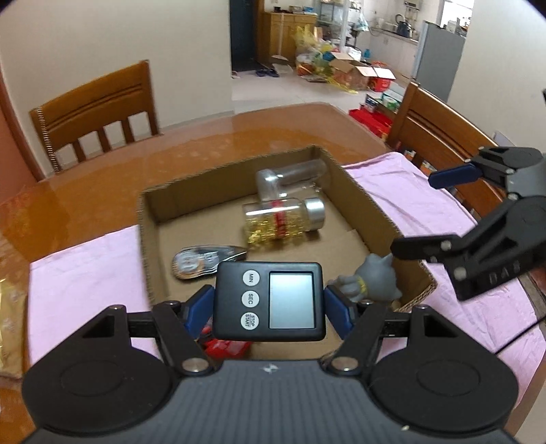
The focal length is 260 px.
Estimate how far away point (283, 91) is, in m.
2.536
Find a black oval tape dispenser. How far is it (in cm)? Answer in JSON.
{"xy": [205, 261], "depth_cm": 27.5}
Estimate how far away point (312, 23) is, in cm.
276.7
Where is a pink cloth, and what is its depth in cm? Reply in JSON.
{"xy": [85, 273], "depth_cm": 27.8}
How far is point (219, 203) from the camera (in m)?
0.348
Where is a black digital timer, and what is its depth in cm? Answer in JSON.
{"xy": [269, 301], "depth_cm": 13.7}
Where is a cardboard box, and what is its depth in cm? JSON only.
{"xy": [369, 202], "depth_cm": 27.8}
